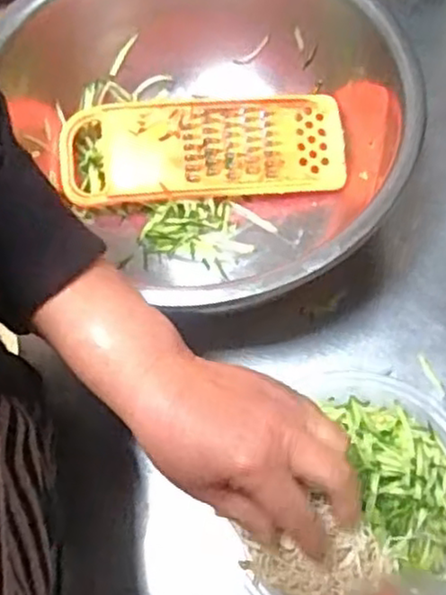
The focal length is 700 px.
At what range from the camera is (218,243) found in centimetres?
59.4

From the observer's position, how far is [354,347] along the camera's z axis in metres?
0.54

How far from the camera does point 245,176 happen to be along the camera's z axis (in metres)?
0.60

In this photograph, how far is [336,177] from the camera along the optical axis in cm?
60.4

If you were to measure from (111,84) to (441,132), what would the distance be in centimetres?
30.0

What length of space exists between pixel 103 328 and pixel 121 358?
0.02 m

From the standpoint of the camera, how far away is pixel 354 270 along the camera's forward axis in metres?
0.57

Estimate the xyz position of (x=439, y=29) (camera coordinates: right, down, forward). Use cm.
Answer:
(22.2, -27.3, 69.6)

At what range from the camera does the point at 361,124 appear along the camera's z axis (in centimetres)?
61.2

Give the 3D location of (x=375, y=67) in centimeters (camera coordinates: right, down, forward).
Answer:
(14.1, -20.9, 63.0)

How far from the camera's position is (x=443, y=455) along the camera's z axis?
0.44 m

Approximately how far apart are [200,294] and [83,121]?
0.25 meters

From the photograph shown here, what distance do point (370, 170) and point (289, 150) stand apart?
72 mm

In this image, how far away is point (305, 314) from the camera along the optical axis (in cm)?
55.1

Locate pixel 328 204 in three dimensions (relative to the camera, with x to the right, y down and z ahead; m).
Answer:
(0.094, -0.081, 0.604)

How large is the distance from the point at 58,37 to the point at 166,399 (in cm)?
37.4

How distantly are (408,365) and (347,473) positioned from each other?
18.8cm

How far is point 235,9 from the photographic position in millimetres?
618
